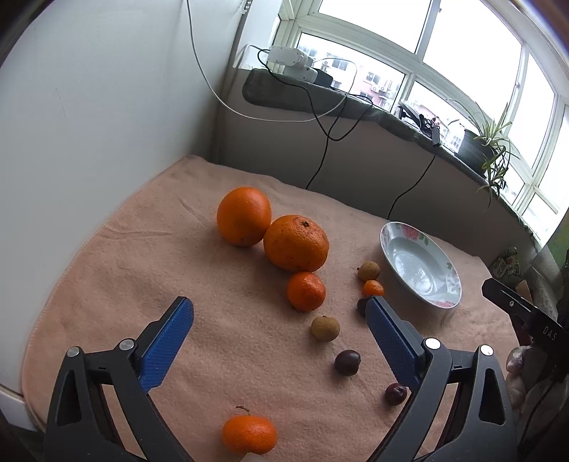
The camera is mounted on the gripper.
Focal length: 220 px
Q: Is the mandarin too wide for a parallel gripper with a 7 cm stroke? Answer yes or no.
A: no
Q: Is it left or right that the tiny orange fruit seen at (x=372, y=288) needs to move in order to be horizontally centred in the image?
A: left
